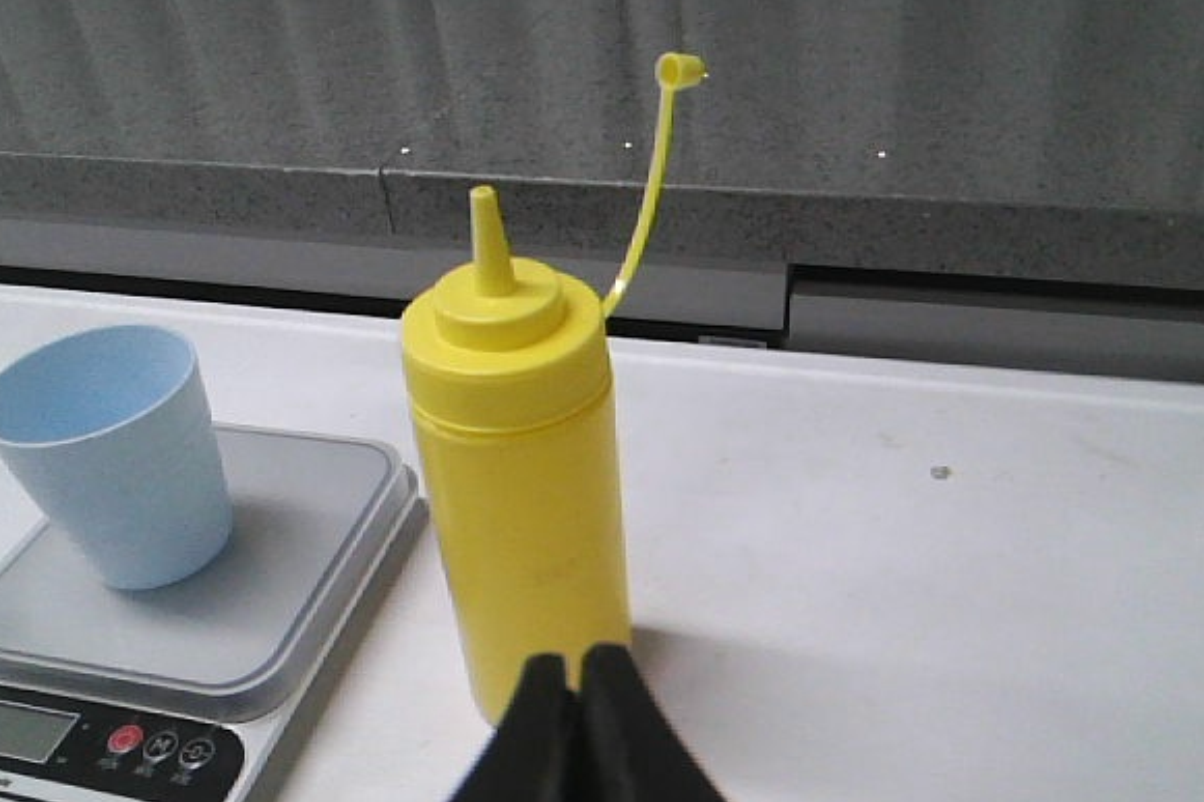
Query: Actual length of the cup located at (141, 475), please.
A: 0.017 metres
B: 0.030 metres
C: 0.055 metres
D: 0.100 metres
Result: D: 0.100 metres
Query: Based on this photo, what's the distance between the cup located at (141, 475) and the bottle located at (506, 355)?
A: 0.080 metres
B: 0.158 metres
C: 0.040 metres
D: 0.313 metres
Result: B: 0.158 metres
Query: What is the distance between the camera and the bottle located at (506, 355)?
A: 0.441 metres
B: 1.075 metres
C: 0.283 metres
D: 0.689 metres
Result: C: 0.283 metres
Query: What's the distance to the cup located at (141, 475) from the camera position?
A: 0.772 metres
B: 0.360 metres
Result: B: 0.360 metres
